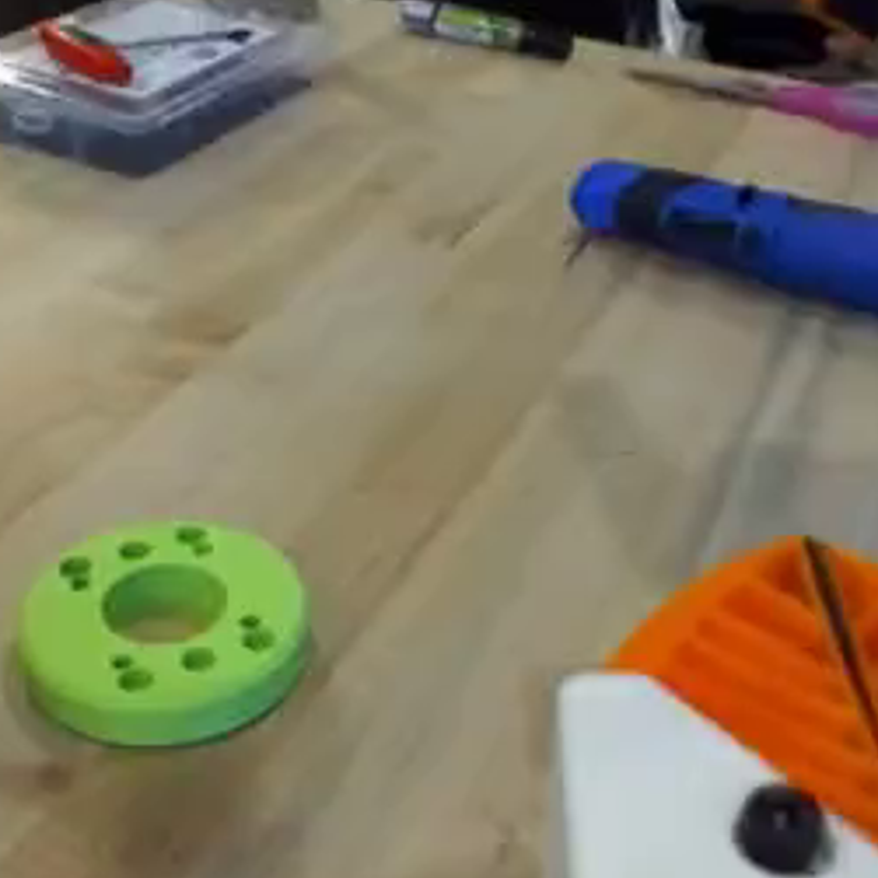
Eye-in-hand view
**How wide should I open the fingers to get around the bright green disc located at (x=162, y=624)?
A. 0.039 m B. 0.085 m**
B

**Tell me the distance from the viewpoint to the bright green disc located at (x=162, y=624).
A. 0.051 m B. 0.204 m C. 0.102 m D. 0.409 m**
D

